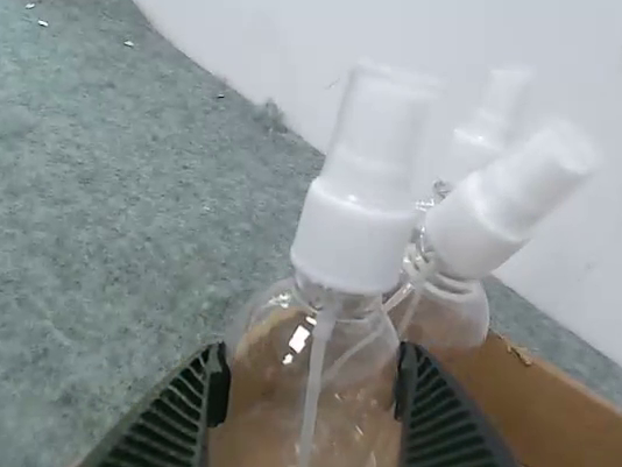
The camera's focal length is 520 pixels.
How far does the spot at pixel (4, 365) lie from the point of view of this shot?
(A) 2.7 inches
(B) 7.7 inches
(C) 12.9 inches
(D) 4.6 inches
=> (B)
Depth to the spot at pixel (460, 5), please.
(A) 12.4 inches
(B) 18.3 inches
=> (A)
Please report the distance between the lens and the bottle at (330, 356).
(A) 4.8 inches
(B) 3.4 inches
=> (A)
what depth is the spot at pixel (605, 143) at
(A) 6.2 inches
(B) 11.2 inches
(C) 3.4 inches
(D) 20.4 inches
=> (B)
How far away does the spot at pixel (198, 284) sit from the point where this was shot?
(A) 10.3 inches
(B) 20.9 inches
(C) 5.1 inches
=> (A)
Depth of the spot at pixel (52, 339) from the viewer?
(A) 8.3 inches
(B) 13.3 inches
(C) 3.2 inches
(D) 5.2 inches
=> (A)
